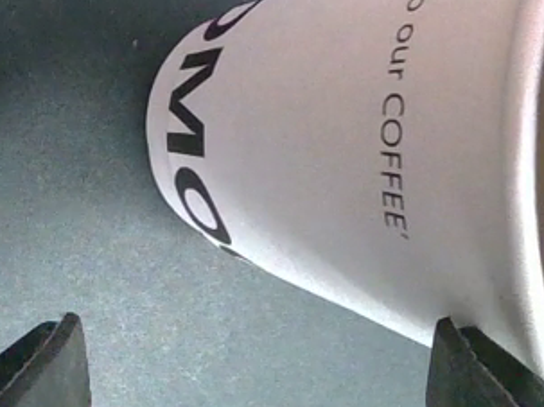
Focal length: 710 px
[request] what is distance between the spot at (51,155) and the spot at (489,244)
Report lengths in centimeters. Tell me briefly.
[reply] About 10.5 centimetres apart.
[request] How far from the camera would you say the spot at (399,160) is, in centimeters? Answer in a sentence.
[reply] That's 9.4 centimetres.
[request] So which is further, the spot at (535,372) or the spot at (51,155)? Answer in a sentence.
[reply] That would be the spot at (51,155).
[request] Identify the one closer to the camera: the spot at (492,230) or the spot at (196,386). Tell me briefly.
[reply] The spot at (492,230), I think.
